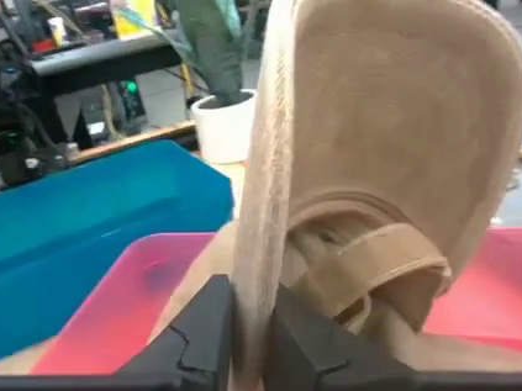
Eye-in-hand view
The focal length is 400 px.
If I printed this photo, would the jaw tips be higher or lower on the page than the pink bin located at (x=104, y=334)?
higher
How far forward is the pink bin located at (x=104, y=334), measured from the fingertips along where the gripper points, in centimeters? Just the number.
9.2
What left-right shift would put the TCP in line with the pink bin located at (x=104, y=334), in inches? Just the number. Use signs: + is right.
-2.7
